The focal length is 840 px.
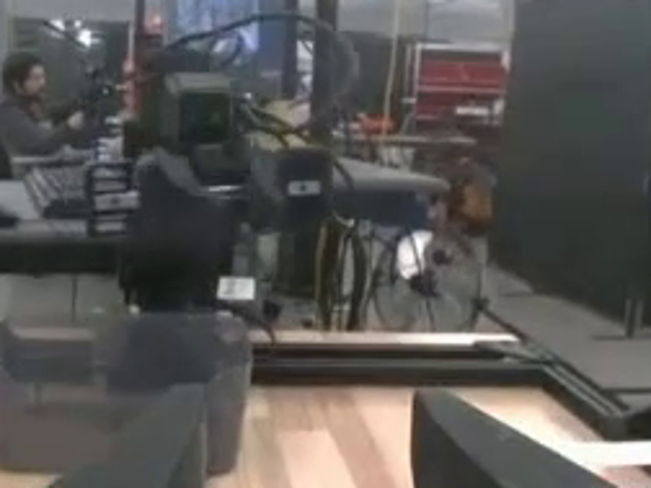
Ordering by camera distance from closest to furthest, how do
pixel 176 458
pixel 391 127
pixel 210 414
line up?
pixel 176 458, pixel 210 414, pixel 391 127

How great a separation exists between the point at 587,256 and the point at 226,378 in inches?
160.06

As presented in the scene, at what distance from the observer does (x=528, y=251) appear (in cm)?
477.3

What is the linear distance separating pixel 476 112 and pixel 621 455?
176.27 inches

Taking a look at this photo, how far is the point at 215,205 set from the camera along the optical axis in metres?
0.564

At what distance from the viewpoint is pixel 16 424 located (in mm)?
555

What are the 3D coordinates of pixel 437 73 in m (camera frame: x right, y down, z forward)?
(0.606, -0.940, 4.786)

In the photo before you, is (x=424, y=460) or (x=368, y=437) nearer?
(x=424, y=460)

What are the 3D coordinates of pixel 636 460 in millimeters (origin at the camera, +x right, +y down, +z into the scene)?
(174, 123, 489)

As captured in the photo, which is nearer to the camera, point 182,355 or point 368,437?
point 182,355

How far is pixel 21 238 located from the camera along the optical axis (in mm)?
1112

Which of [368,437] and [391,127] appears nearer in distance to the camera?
[368,437]

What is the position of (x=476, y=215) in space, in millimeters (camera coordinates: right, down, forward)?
(861, -159, 5014)

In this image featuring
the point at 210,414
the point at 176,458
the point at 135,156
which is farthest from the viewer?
the point at 135,156

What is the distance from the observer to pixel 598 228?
4.321 m

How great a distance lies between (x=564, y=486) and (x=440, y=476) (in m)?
0.019

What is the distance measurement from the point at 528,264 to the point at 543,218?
0.942 ft

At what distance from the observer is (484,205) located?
5.013 metres

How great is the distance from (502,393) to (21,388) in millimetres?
447

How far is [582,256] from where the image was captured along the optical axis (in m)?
4.420

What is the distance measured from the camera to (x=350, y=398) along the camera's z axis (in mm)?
754

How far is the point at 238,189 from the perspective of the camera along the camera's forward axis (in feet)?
1.964

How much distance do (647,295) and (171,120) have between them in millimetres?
3933
